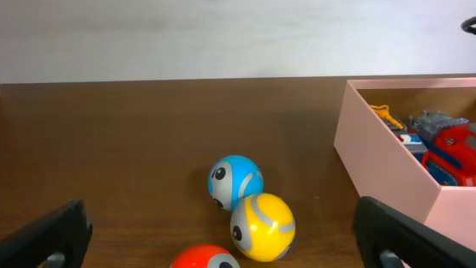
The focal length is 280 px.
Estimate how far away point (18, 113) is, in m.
0.520
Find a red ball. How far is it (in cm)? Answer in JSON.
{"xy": [203, 255], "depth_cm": 20.4}
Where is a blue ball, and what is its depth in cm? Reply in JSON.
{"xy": [235, 179], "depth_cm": 27.7}
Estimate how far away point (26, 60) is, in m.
0.615
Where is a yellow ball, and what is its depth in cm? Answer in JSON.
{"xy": [262, 217], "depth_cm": 23.3}
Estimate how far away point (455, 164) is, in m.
0.293
